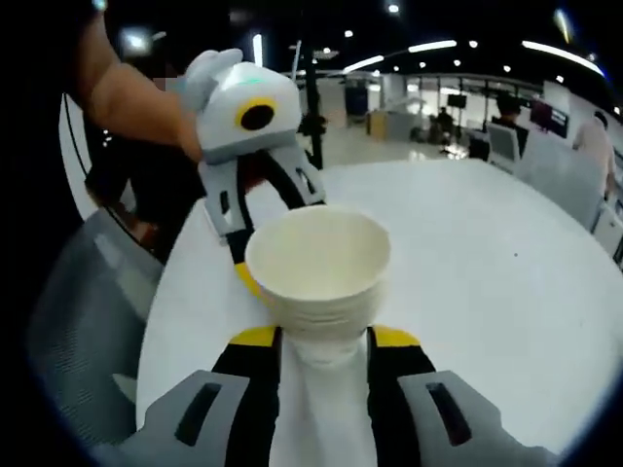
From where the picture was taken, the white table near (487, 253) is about 0.253 metres away.
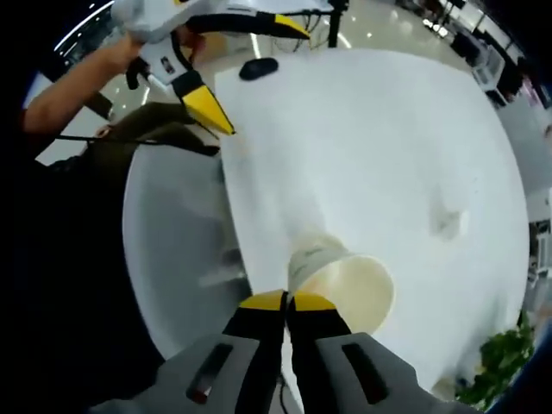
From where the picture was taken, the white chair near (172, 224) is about 0.237 metres away.
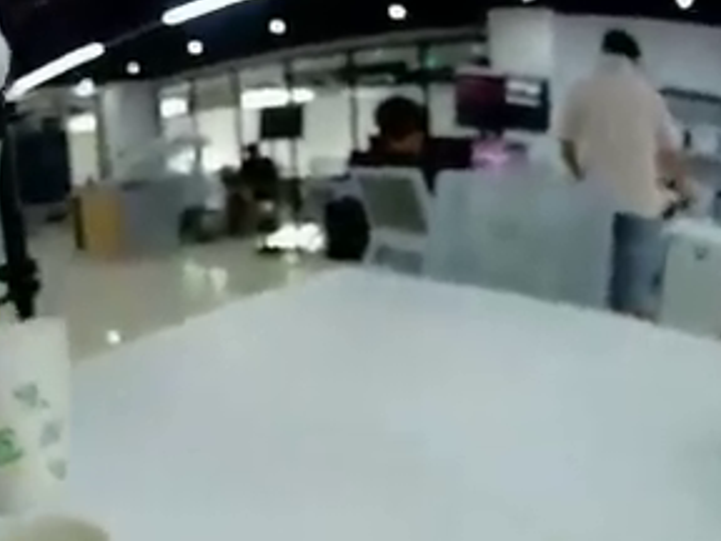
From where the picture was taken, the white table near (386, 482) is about 0.480 metres away.
